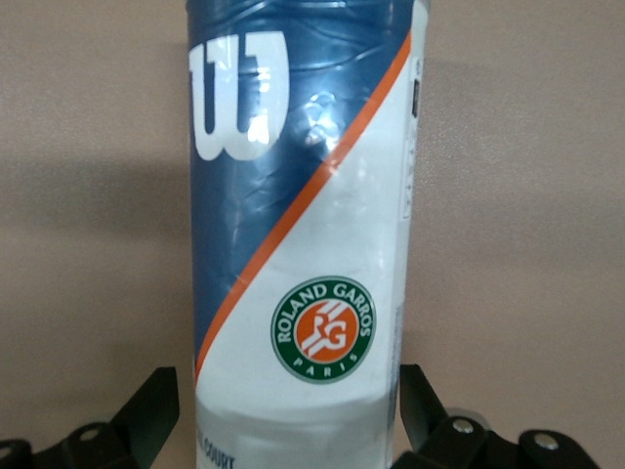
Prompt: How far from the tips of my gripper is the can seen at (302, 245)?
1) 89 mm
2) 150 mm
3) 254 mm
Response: 1) 89 mm

